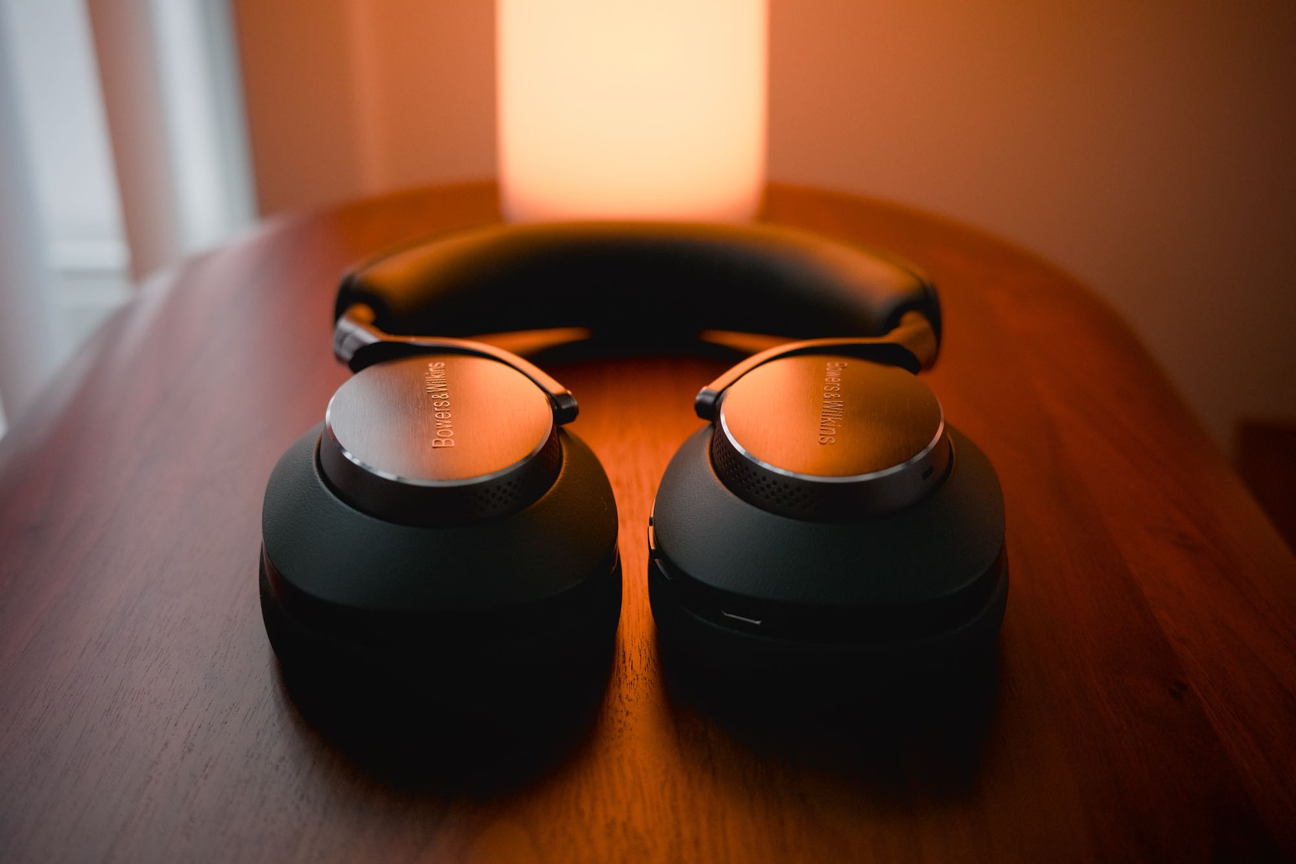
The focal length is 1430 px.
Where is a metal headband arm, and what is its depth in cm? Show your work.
Location: (390, 347)
Edge pixels: (333, 329), (574, 396)
Apparent span = √((574 − 333)² + (396 − 329)²) = 250 px
Actual span ≈ 6.2 cm
Depth = focal length × actual span ÷ apparent span = 1430 × 6.2 ÷ 250 = 35.5 cm
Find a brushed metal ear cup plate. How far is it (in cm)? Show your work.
Location: (829, 438)
Edge pixels: (713, 432), (948, 443)
Apparent span = √((948 − 713)² + (443 − 432)²) = 235 px
Actual span ≈ 5.1 cm
Depth = focal length × actual span ÷ apparent span = 1430 × 5.1 ÷ 235 = 31.0 cm
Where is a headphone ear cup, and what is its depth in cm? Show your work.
Location: (442, 591)
Edge pixels: (260, 578), (618, 598)
Apparent span = √((618 − 260)² + (598 − 578)²) = 359 px
Actual span ≈ 7.4 cm
Depth = focal length × actual span ÷ apparent span = 1430 × 7.4 ÷ 359 = 29.5 cm
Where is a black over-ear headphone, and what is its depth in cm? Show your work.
Location: (733, 508)
Edge pixels: (272, 477), (993, 471)
Apparent span = √((993 − 272)² + (477 − 471)²) = 721 px
Actual span ≈ 15.4 cm
Depth = focal length × actual span ÷ apparent span = 1430 × 15.4 ÷ 721 = 30.5 cm
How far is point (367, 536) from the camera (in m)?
0.292
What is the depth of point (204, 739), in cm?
29.8
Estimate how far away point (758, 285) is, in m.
0.456
